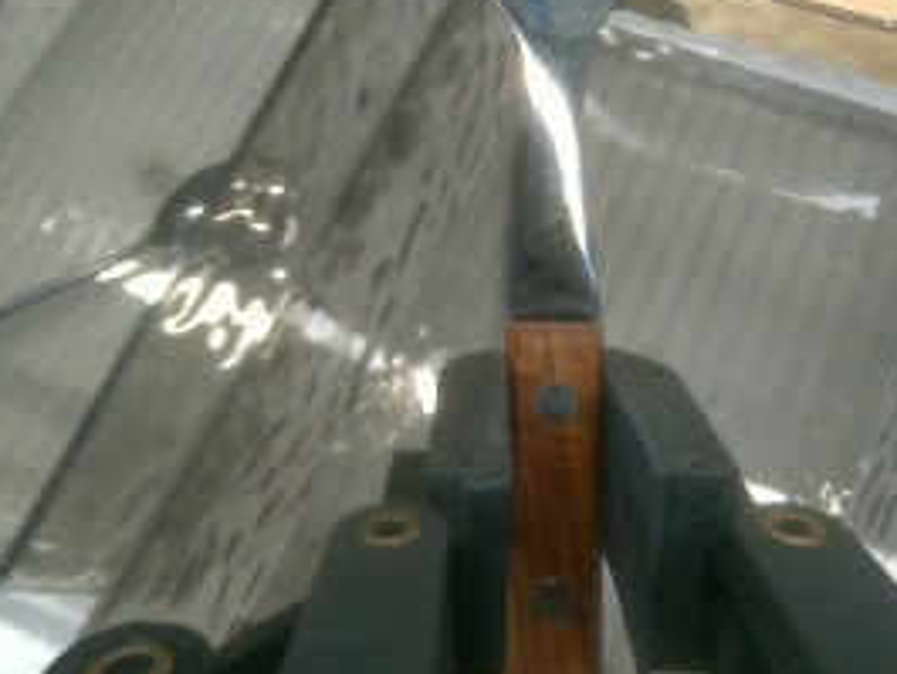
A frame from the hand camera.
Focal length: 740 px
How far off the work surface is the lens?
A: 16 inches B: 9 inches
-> B: 9 inches
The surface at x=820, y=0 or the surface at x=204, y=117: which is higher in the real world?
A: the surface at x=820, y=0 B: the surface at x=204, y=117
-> A: the surface at x=820, y=0
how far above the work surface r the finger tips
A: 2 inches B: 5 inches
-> B: 5 inches
